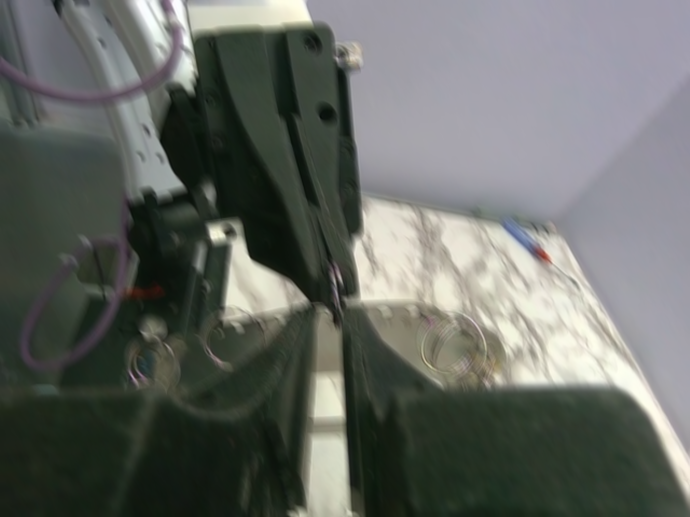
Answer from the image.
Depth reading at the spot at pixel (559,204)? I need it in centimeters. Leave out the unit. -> 94.2
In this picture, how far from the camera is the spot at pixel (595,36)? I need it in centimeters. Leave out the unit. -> 66.3
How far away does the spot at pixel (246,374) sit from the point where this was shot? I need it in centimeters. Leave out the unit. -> 8.6
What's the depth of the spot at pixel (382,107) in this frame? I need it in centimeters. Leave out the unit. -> 72.5
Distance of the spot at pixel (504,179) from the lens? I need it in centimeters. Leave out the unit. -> 87.2
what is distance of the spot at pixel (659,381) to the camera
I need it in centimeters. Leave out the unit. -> 71.1
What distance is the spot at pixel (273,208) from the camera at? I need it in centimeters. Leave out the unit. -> 18.6
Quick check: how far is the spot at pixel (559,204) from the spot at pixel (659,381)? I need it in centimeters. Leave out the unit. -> 41.0
